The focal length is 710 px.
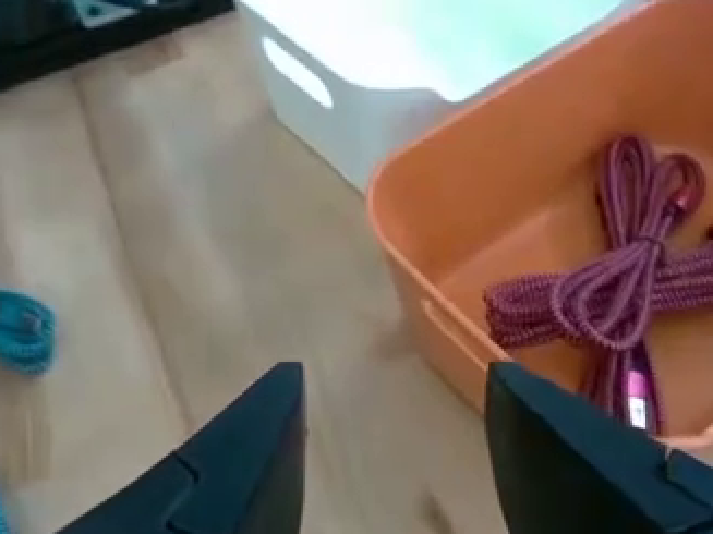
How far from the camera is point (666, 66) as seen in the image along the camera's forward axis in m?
0.329

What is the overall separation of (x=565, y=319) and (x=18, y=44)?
1.270 ft

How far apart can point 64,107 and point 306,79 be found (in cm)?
18.8

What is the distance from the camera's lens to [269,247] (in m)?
0.349

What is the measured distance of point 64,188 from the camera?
391 mm

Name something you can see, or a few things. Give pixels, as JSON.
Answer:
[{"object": "dark red cable", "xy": [674, 284]}]

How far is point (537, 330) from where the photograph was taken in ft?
0.871

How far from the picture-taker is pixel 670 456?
0.241ft

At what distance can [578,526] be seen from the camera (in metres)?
0.074

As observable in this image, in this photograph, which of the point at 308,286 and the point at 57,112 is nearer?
the point at 308,286

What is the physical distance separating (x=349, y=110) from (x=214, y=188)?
10.2 centimetres

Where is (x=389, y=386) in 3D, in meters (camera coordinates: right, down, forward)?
(0.013, 0.050, 0.295)

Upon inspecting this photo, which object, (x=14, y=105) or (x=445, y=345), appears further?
(x=14, y=105)

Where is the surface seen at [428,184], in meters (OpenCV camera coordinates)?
(0.028, -0.033, 0.284)

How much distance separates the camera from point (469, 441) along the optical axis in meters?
0.277

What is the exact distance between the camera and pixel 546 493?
3.24 inches

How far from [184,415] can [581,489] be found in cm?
24.5

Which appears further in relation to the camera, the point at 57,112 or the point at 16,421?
the point at 57,112
